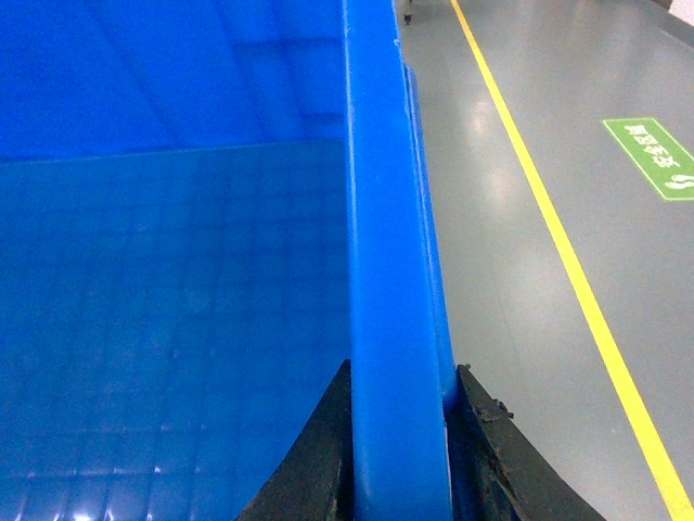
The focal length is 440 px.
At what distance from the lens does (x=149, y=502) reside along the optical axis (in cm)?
21.6

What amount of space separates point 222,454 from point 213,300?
87 millimetres

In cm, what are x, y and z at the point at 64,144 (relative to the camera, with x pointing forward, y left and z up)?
(30.0, 20.0, 8.7)

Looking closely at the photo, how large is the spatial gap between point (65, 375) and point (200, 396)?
8.3 cm

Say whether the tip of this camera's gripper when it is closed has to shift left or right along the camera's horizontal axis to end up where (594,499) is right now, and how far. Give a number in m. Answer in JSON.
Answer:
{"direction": "right", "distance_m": 0.569}

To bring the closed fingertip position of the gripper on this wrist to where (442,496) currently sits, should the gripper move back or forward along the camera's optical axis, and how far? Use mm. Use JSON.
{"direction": "back", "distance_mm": 34}

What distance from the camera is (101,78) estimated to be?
0.245 metres

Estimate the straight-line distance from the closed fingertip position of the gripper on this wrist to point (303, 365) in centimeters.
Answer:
14.5

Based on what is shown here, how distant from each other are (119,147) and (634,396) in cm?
136.2

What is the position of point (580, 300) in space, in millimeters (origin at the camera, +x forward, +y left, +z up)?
(1395, -729, -93)

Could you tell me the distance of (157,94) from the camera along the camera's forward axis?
0.851 feet

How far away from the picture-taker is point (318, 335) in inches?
9.66

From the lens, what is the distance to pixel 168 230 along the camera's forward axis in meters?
0.283

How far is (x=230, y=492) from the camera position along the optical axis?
0.214 meters

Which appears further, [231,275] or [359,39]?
[231,275]

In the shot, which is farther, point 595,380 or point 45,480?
point 595,380

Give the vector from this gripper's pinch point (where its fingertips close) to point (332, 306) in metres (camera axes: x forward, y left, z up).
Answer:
(0.151, 0.021, 0.002)

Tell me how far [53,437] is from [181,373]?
73 millimetres

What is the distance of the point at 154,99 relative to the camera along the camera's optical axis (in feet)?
0.862

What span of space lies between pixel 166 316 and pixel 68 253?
0.281ft

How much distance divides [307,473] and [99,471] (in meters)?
0.215

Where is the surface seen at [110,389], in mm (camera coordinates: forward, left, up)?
(243, 136, -66)

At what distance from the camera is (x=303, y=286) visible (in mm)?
260

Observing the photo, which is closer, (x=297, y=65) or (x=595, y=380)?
(x=297, y=65)

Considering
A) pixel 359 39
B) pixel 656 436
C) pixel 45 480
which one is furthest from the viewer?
pixel 656 436

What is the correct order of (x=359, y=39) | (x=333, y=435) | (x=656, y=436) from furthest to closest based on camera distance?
(x=656, y=436) → (x=359, y=39) → (x=333, y=435)

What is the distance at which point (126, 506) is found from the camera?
8.48 inches
